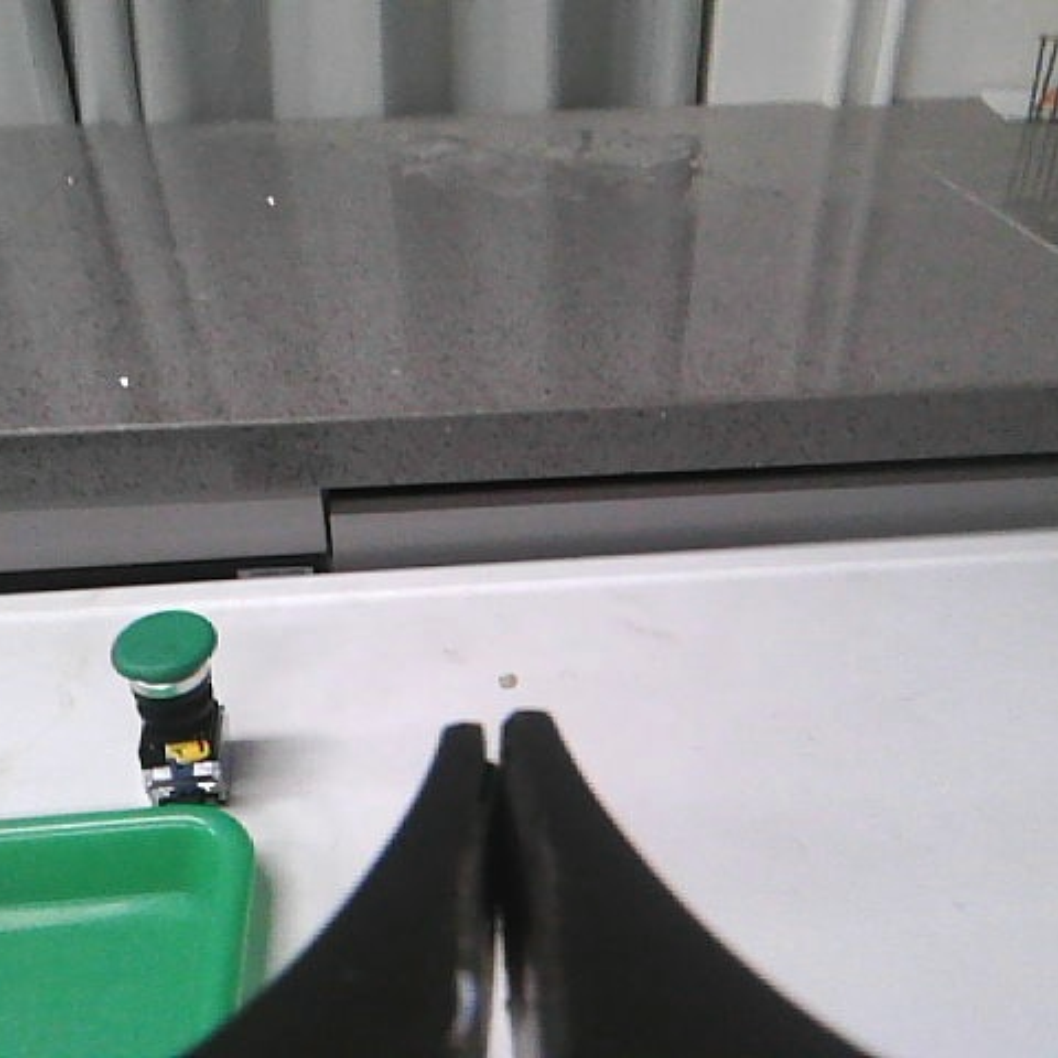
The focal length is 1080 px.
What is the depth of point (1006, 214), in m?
0.756
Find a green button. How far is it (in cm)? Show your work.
Location: (164, 649)
Edges: (113, 646), (214, 646)
Size in the image = 214 − 113 = 101 px
Real size ≈ 3.7 cm
Depth = focal length × real size ÷ size in the image = 1080 × 3.7 ÷ 101 = 39.6 cm
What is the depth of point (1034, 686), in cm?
49.3
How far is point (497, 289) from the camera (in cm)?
65.1
